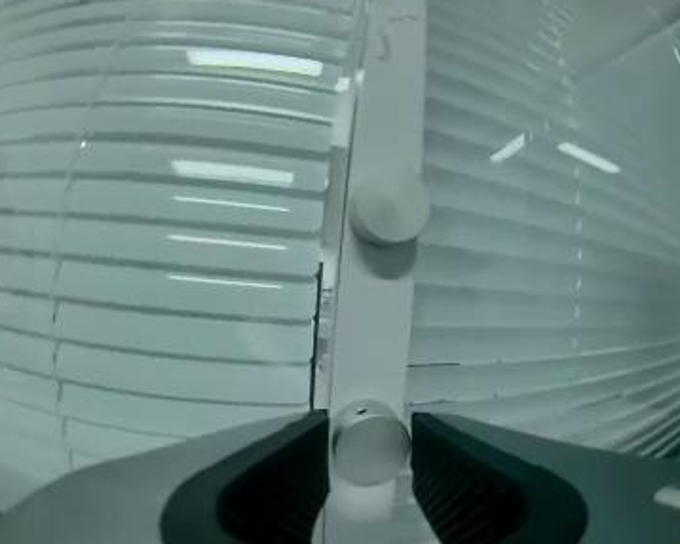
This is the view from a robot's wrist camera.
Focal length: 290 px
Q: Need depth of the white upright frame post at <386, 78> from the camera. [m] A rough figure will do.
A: 0.12 meters
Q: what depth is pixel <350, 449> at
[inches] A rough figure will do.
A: 4 inches
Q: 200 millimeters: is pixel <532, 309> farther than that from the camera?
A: No
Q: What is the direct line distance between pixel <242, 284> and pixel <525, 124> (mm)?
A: 206 millimeters
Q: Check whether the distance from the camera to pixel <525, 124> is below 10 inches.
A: Yes
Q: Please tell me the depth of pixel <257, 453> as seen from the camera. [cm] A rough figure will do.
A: 7 centimeters
